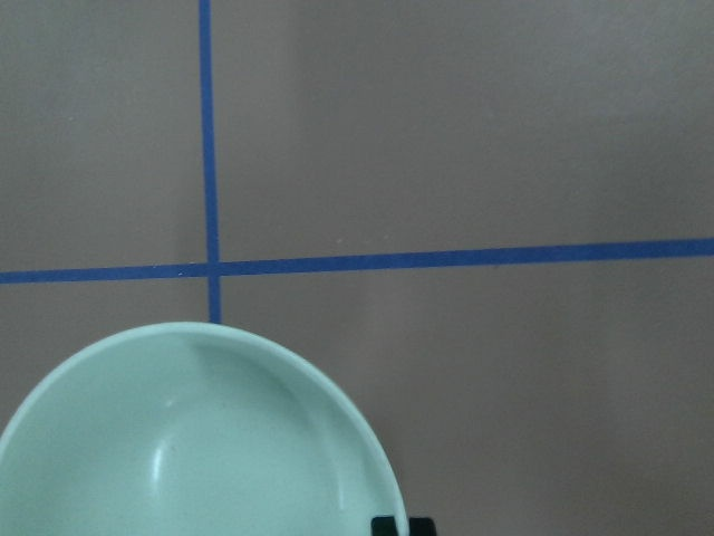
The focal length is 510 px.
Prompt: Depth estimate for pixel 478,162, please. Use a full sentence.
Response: The camera's distance to pixel 478,162 comes out to 32.2 centimeters.

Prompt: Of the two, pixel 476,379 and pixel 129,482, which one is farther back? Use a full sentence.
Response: When pixel 476,379 and pixel 129,482 are compared by camera distance, the farther is pixel 476,379.

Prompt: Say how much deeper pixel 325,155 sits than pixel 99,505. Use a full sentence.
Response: With pixel 99,505 set to zero depth, pixel 325,155 sits at 16.9 centimeters.

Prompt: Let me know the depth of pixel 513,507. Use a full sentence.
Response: From the lens, pixel 513,507 is about 30.7 centimeters away.

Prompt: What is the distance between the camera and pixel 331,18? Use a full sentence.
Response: Relative to the camera, pixel 331,18 sits at a depth of 35.5 centimeters.

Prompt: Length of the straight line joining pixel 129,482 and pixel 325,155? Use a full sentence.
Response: Taking depth into account, pixel 129,482 and pixel 325,155 are 23.6 centimeters apart.

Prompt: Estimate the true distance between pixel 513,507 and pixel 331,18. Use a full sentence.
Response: The direct distance between pixel 513,507 and pixel 331,18 works out to 33.8 centimeters.

